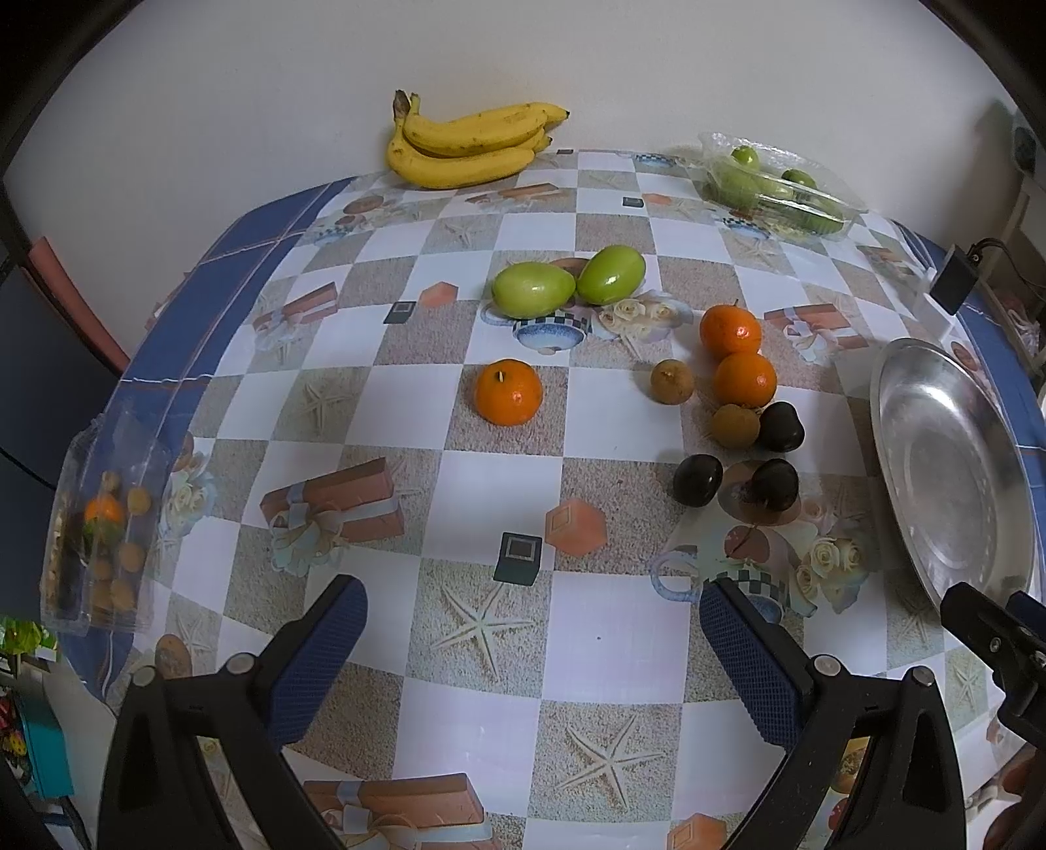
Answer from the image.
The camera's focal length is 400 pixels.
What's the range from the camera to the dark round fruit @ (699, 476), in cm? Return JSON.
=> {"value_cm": 18}
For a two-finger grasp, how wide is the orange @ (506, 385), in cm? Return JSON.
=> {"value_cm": 3}
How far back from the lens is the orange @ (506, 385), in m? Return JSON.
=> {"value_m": 0.20}
